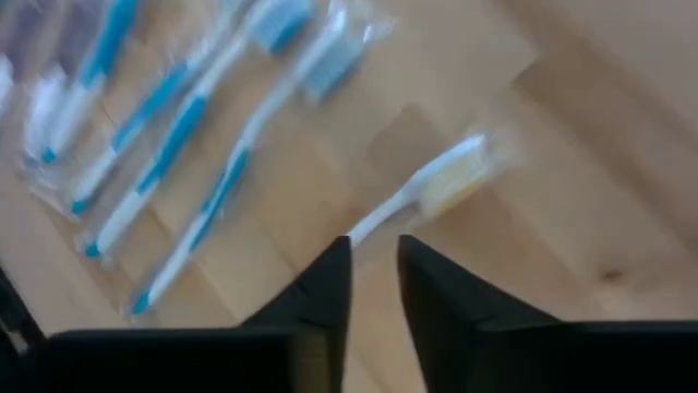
How far left or right of the fingertips is the blue toothbrush located at [331, 56], in cm? Positive means right. -> -1.7
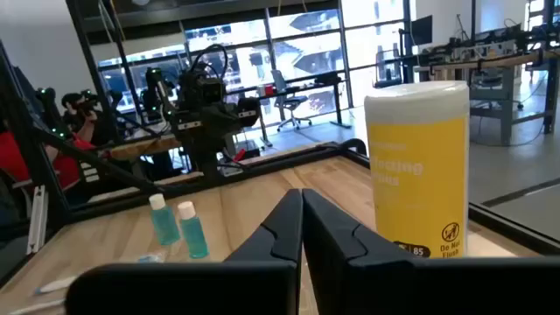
How far left or right of the fingertips is the white lid located at [187, 213], in cm? Positive means right. -> -14.6
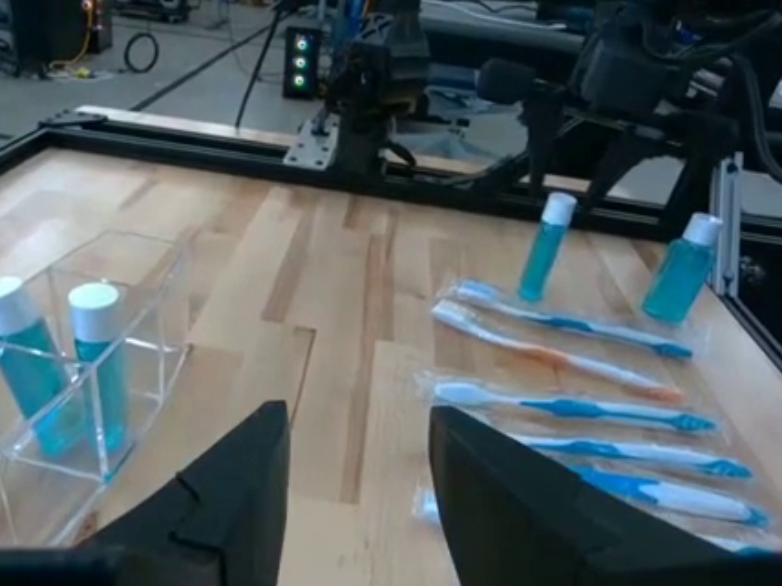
How far left or right of the fingertips is the white cap located at [92, 298], in cm? Use signs: + is right. -> -11.5
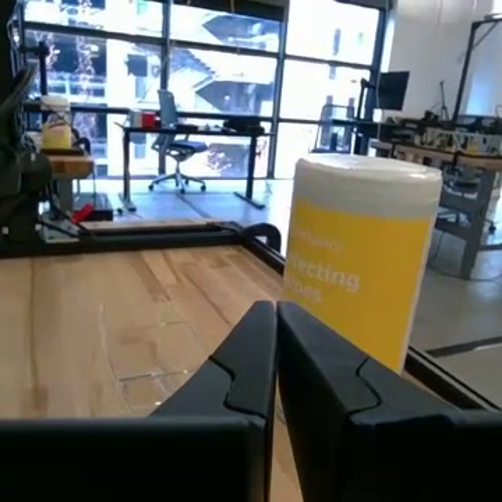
How far left or right of the fingertips is the white lid located at [352, 183], in cm? Use signs: + is right. -> 6.3
